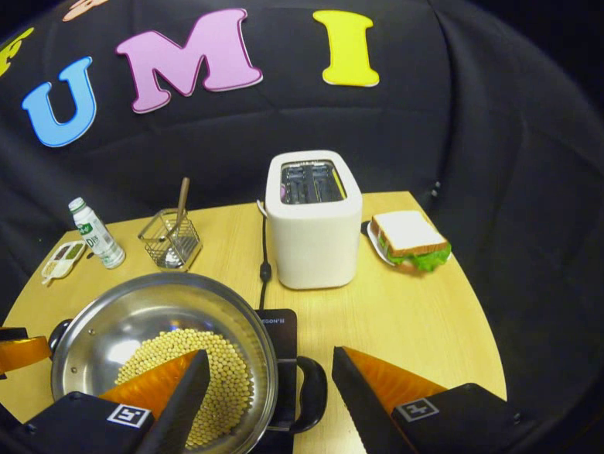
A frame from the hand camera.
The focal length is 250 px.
To grasp the white toaster, the gripper must open about 11 cm.
The nearer to the camera, of the white toaster and the sandwich, is the white toaster.
The camera sees the black induction cooktop at a depth of 29 cm.
